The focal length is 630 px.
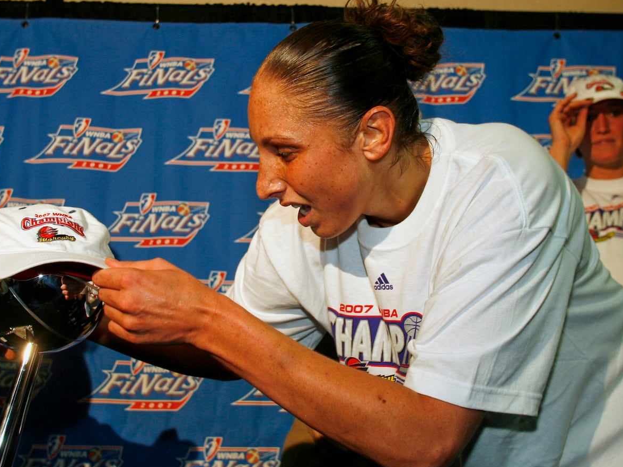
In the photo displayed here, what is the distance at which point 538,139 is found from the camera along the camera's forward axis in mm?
2411

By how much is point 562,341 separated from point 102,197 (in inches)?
65.2

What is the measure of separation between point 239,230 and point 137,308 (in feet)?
4.34

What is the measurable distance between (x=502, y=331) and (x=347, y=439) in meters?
0.27

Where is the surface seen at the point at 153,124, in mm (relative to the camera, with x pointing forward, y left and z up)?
(2266, 571, 393)

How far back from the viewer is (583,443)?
1.09m

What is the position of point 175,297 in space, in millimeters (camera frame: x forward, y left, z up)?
(941, 204, -96)

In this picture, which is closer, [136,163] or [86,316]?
[86,316]

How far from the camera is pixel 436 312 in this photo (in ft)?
3.14

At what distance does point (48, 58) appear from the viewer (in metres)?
2.26

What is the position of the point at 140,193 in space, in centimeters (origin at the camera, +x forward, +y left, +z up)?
(223, 61, 14)

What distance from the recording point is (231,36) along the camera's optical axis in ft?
7.64

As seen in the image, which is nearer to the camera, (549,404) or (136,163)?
(549,404)

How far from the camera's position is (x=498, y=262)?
36.9 inches

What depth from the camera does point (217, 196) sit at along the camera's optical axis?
226cm

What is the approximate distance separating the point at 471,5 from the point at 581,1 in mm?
480

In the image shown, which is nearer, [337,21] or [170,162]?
[337,21]

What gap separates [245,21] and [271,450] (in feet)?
5.07

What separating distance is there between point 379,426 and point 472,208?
363mm

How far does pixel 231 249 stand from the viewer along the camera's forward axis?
7.35ft

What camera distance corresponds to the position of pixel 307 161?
1062mm
